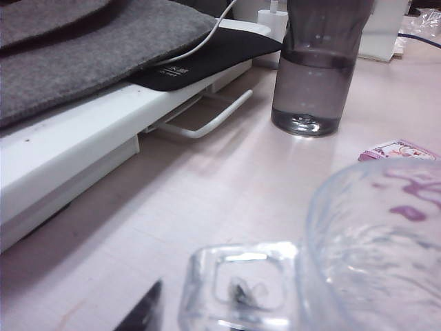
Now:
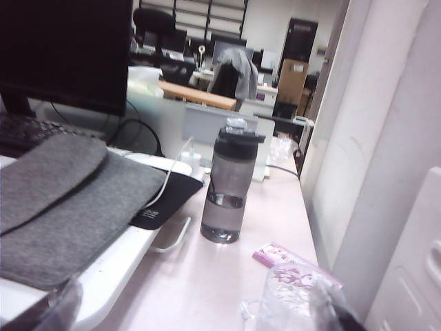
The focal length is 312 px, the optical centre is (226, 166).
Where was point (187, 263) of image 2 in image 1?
[237, 159]
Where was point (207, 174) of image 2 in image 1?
hidden
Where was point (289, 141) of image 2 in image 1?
[438, 15]
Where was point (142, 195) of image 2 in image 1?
[163, 41]
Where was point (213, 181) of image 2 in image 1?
[292, 13]
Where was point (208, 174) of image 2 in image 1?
hidden
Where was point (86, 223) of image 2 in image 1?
[50, 70]
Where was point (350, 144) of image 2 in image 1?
out of view
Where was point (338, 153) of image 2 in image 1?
out of view
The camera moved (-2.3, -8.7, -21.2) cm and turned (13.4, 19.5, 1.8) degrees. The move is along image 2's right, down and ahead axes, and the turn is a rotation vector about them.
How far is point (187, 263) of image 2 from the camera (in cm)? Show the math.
In image 1: (237, 159)
Lens distortion: small
With the camera's turn undone = (237, 159) rotated by (-13.4, -19.5, -1.8) degrees = (127, 237)
Parallax in x = 127 - 187 = -60 px
Pixels from centre = 127 - 226 = -99 px
Depth = (focal length * move right - pixels from centre * move ahead) / parallax = (312 * (-2.3) - (-99) * (-21.2)) / (-60) = (-717.6 - 2098.8) / (-60) = -2816.4 / (-60) = 46.9 cm
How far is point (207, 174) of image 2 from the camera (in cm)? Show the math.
In image 1: hidden, so can't triangulate
Depth by eye: about 79.2 cm
